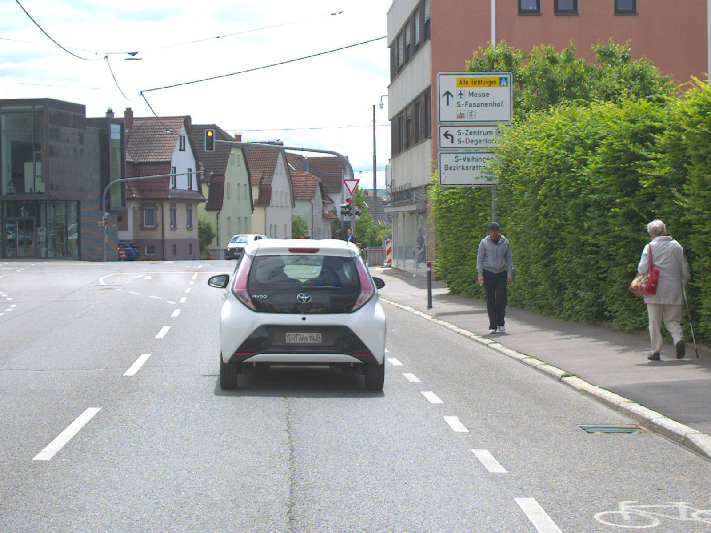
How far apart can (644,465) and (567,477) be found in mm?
806

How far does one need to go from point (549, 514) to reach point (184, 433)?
406 centimetres

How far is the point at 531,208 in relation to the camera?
26.5m

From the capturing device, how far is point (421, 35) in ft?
182

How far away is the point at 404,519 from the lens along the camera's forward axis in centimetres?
842

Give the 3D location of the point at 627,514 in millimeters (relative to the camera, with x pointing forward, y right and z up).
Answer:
(8619, 1538, -1389)

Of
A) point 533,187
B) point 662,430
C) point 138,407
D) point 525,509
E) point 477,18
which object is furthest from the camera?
point 477,18

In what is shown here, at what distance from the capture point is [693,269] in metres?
16.9

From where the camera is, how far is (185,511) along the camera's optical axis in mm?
8596

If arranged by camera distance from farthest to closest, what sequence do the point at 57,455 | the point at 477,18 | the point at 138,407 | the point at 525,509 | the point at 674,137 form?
the point at 477,18, the point at 674,137, the point at 138,407, the point at 57,455, the point at 525,509

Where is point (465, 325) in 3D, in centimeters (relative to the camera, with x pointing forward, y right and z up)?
(2552, 184, -98)

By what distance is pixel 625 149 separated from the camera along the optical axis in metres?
21.0

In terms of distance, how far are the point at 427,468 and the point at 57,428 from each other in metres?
3.35

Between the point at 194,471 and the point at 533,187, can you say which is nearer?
the point at 194,471

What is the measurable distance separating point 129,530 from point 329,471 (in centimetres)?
222

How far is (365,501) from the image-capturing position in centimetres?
885

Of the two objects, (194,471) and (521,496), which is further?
(194,471)

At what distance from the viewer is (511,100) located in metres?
30.2

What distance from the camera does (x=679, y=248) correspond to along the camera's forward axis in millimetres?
16893

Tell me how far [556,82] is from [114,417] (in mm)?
22269

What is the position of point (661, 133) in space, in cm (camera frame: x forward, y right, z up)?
(2017, 405, 176)

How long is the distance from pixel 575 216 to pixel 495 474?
14.0 m
